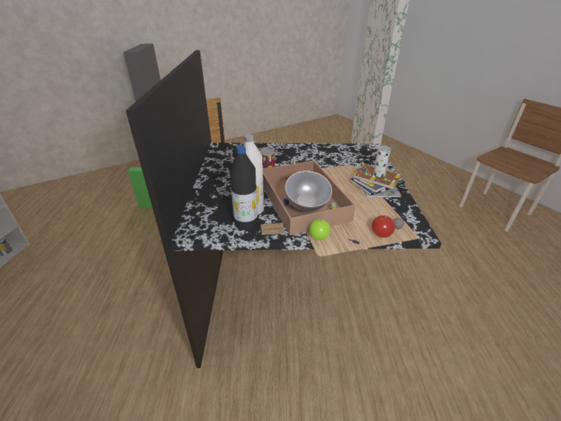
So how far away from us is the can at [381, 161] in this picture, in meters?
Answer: 1.35 m
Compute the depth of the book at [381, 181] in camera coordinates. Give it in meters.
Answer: 1.38 m
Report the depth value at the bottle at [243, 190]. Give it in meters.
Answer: 1.08 m
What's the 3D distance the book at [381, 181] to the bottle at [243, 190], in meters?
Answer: 0.64 m
